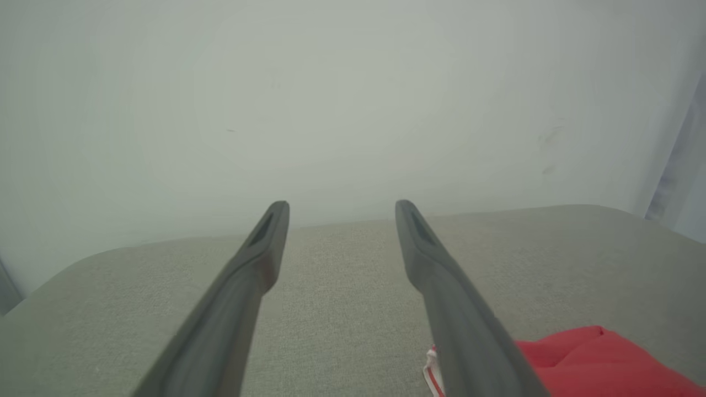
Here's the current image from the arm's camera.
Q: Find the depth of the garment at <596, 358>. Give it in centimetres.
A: Roughly 22 centimetres.
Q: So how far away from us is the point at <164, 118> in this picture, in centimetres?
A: Roughly 57 centimetres.
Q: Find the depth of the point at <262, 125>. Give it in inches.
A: Roughly 24 inches.
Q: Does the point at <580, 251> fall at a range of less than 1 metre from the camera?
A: Yes.
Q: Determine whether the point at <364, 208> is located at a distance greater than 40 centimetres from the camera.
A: Yes.
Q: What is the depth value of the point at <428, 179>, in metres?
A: Roughly 0.72 metres.
